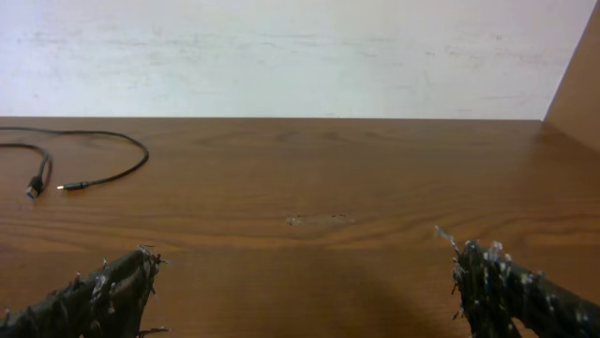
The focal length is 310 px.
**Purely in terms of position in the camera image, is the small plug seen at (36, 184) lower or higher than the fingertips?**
higher

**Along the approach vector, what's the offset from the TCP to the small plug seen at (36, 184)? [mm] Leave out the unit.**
271

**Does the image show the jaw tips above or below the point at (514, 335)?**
above

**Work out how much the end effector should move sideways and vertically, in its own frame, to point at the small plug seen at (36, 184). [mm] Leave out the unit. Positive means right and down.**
-339, 110

